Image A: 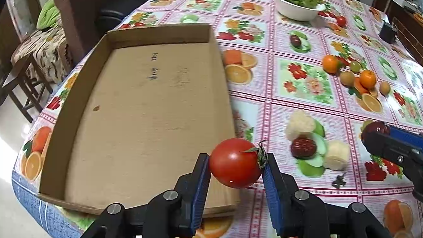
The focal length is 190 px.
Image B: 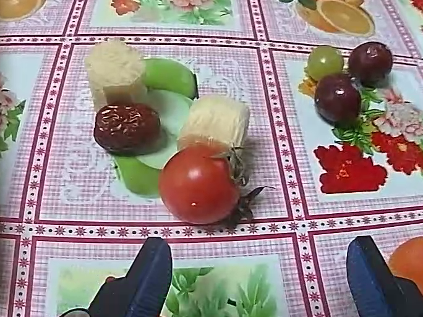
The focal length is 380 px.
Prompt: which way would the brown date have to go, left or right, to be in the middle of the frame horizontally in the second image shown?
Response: right

